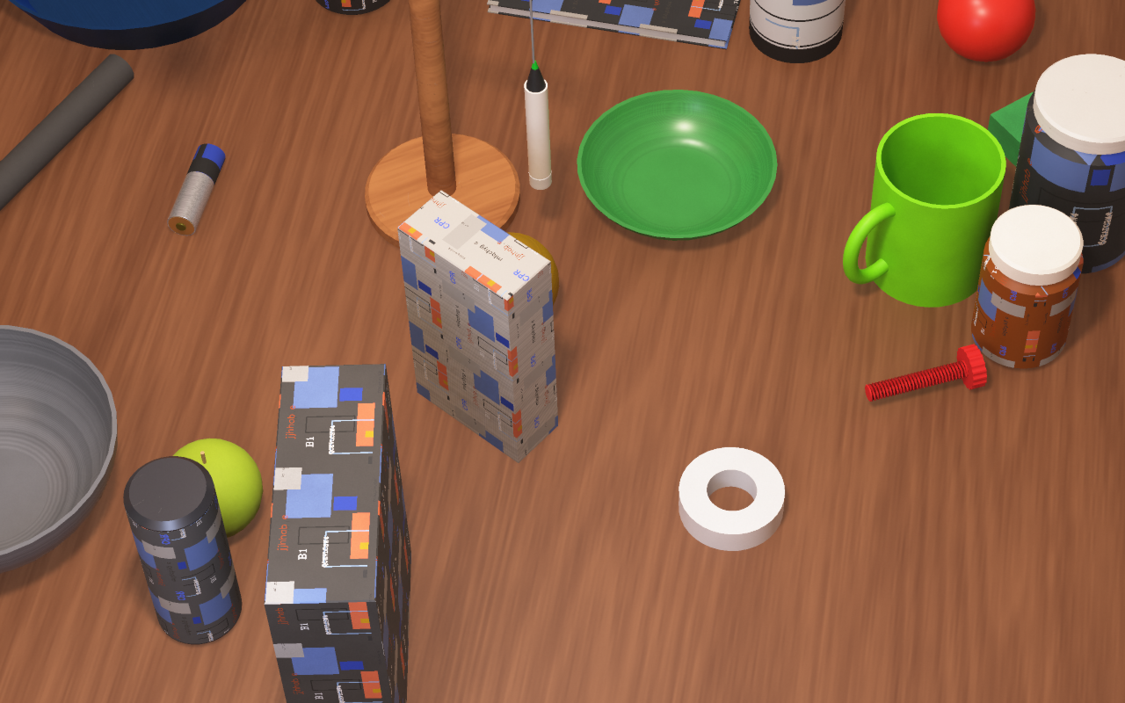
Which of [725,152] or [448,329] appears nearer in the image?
[448,329]

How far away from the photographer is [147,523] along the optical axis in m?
1.418

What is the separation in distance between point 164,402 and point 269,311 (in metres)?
0.099

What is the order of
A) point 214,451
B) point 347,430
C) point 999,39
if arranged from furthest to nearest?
point 999,39 → point 214,451 → point 347,430

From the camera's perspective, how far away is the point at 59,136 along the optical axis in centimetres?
176.0

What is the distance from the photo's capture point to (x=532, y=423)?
1.582 m

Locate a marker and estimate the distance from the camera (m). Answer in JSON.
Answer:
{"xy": [538, 129], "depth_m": 1.600}

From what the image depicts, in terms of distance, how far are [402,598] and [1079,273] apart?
0.482 meters

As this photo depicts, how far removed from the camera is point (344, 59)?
1828mm

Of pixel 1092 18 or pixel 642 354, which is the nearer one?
pixel 642 354

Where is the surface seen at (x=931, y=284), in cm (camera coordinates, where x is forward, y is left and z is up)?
(165.0, -24.7, 4.5)

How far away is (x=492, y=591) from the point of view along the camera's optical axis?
1.539m

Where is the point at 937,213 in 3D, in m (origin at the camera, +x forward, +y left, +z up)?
(1.594, -0.243, 0.089)

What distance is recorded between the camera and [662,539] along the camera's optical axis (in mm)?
1559

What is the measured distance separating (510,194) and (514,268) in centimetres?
25.1

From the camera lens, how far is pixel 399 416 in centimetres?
162.5

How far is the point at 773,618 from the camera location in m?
1.522

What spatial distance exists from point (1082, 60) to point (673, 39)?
33.7 cm

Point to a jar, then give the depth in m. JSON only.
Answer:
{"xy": [1027, 286], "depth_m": 1.567}
